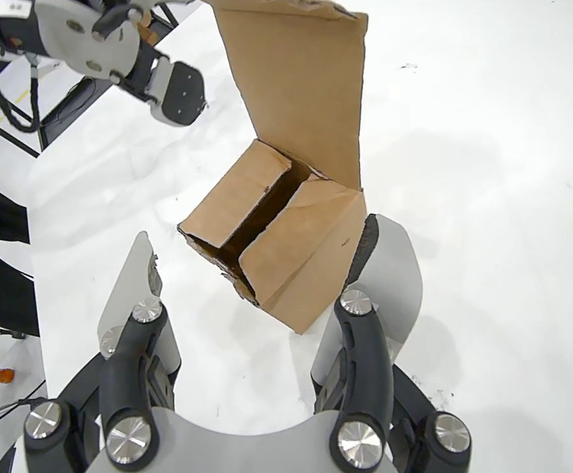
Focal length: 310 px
- How much distance separates the camera from the point at x=127, y=308, in cm? A rough figure will do.
- 9 cm
- From this vantage point, how far off is the point at x=48, y=445, in cm? A rough figure will do.
- 6 cm
- Of the point at x=394, y=135 and the point at x=418, y=455, which has the smaller depth?
- the point at x=418, y=455
